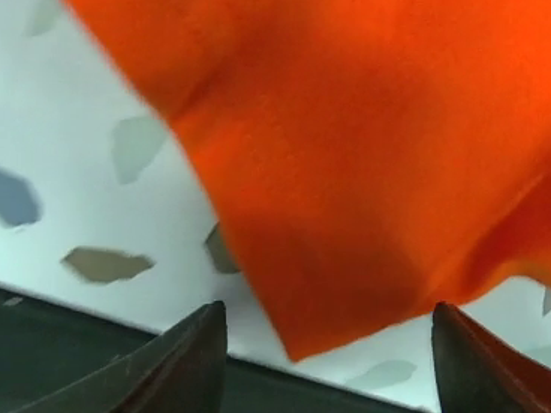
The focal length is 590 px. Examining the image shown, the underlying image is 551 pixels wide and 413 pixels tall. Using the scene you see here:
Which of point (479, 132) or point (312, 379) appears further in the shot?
point (312, 379)

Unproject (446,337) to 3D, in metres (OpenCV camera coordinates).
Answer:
(0.038, 0.029, 0.126)

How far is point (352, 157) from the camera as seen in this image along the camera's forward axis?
5.03 inches

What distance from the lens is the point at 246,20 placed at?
4.36 inches

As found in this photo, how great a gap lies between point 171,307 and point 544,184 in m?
0.096

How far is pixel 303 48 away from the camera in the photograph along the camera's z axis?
114mm

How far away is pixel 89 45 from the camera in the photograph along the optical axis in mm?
113

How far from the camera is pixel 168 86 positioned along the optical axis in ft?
0.385

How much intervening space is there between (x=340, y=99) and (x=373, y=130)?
0.010 metres

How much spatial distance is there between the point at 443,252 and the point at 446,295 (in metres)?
0.015

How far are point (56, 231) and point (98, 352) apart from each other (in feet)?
0.124

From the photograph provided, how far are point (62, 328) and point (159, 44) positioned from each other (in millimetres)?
78

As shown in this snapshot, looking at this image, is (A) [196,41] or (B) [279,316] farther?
(B) [279,316]

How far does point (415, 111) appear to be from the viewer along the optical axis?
122 mm

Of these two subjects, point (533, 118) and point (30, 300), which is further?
point (30, 300)

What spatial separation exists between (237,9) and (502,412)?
8.2 cm

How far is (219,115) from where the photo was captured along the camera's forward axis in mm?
121

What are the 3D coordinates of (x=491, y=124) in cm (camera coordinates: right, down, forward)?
(4.7, -1.8, 12.5)

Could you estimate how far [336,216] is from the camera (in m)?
0.136

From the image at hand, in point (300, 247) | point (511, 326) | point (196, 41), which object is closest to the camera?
point (196, 41)

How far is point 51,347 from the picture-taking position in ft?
0.504

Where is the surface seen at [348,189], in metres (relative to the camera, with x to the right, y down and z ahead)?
(0.016, -0.004, 0.132)

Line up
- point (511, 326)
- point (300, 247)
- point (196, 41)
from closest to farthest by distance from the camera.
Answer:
1. point (196, 41)
2. point (300, 247)
3. point (511, 326)
